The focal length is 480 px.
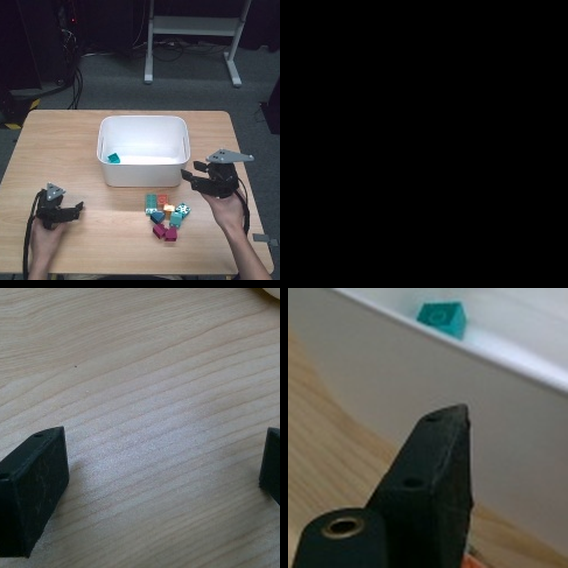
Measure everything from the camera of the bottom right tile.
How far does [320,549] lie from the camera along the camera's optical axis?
6.8 centimetres

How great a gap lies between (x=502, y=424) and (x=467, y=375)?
0.02 m

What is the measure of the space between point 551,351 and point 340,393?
0.15m

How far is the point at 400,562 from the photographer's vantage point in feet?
0.26

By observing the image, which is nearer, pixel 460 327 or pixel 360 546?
pixel 360 546

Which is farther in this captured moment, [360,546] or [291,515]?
[291,515]

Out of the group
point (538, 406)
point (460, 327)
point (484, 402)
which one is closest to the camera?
point (538, 406)

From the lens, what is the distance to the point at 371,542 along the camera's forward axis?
68 mm

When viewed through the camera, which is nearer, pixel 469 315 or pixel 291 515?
pixel 291 515

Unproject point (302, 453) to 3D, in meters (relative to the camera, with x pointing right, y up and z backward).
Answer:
(-0.082, -0.017, -0.351)

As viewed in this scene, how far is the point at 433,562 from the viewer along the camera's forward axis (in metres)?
0.08

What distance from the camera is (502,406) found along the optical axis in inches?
6.72

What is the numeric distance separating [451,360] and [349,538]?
110 millimetres

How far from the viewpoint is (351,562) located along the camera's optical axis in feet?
0.21

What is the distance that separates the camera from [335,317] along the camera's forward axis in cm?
22.0

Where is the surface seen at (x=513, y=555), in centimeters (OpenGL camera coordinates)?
(4.8, -7.1, -26.4)

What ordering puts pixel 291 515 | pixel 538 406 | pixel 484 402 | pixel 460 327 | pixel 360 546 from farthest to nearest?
pixel 460 327 → pixel 291 515 → pixel 484 402 → pixel 538 406 → pixel 360 546

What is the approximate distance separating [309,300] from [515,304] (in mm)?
205

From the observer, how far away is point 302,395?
39.0 centimetres

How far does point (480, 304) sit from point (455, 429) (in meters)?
0.32

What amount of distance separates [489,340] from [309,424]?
0.14 meters

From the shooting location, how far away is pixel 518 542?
0.882 ft

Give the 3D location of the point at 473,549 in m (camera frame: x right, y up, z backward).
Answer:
(0.026, -0.068, -0.273)
